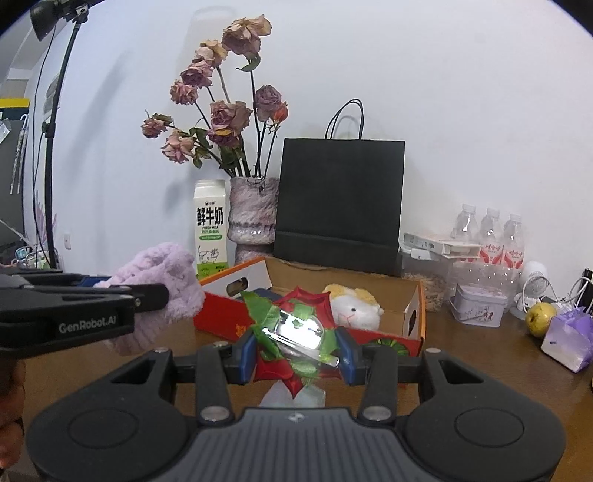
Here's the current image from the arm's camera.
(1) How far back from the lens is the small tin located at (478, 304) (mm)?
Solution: 439 millimetres
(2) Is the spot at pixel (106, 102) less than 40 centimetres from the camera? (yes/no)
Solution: No
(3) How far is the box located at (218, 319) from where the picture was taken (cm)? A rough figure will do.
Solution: 38 centimetres
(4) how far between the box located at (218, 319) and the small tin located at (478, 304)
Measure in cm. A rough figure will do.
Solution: 46 centimetres
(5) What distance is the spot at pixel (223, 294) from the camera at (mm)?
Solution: 456 millimetres
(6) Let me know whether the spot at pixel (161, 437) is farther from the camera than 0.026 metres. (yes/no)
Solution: Yes
